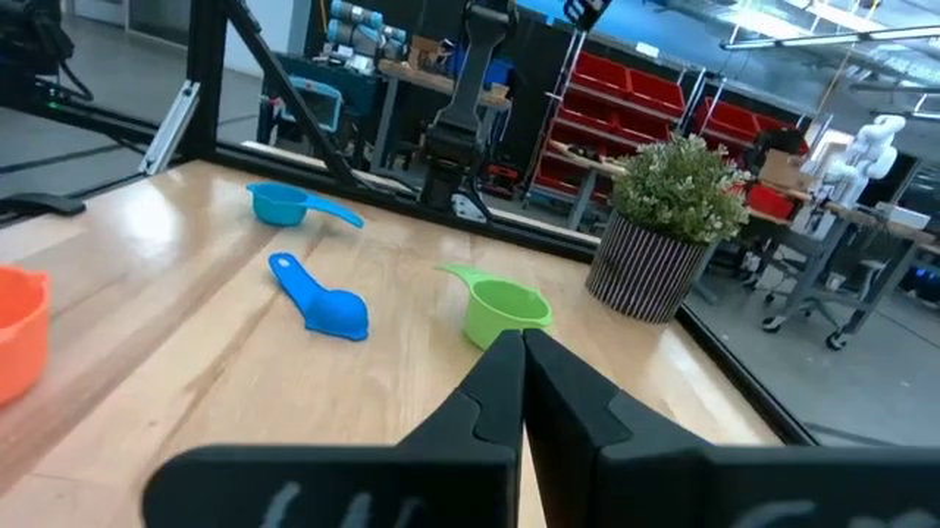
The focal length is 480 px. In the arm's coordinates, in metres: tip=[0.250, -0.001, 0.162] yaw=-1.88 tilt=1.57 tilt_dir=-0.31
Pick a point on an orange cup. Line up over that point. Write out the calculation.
Orange cup: pixel (24, 286)
Spot straight below the gripper: below the image
Offset right in the image ≈ -0.248 m
Offset up in the image ≈ 0.154 m
Image right, in the arm's axes = (cos(yaw), sin(yaw)) = (cos(-1.88), sin(-1.88)) = (-0.304, -0.953)
Image up, in the arm's axes = (-sin(yaw), cos(yaw)) = (0.953, -0.304)
Move = offset right × image right + offset up × image up = -0.248 × (-0.304, -0.953) + 0.154 × (0.953, -0.304) = (0.222, 0.190) m
Goal = tip + move = (0.250, -0.001) + (0.222, 0.190) = (0.472, 0.189) m
Length of the move = √(0.222² + 0.190²) = 0.292 m
Lined up before the move (within 0.02 m)? 0.292 ≥ 0.02, so no
